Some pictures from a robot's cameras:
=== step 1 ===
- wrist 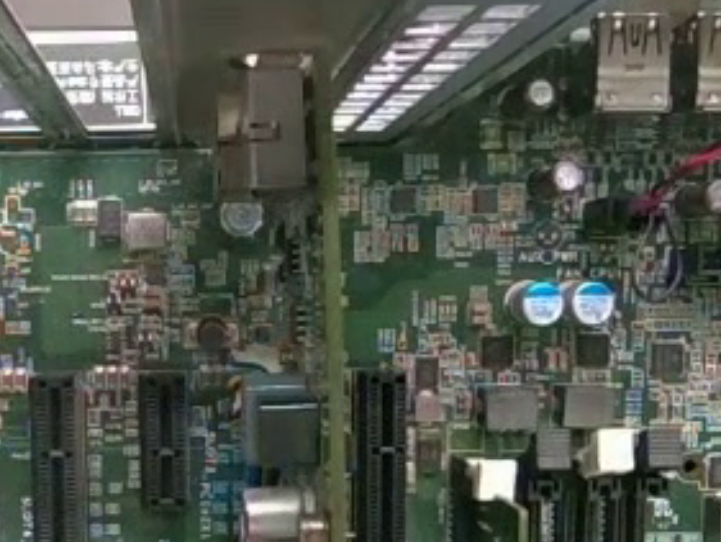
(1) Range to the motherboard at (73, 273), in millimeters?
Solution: About 188 millimeters
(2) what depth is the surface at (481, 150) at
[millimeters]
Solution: About 201 millimeters
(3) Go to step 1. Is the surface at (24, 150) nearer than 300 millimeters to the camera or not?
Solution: Yes
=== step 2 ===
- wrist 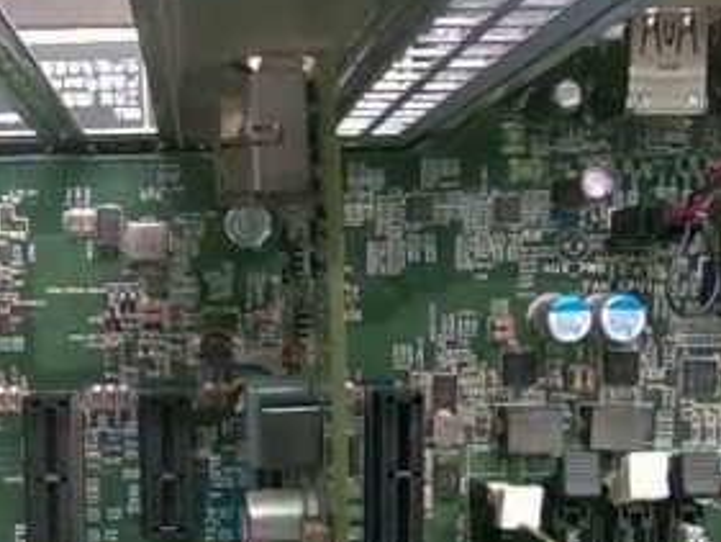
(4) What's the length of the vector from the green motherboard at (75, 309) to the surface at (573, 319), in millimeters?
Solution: About 87 millimeters
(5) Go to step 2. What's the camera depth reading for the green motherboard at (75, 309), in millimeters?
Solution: About 176 millimeters
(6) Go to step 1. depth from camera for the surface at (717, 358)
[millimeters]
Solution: About 208 millimeters
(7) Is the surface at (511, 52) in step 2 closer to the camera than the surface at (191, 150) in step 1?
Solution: Yes
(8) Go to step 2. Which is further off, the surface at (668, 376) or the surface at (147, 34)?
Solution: The surface at (668, 376)
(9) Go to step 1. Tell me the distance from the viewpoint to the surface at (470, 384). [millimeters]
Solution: About 200 millimeters
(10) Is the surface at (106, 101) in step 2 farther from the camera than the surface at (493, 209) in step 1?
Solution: No
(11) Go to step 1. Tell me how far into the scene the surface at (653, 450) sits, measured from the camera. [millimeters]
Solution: About 186 millimeters
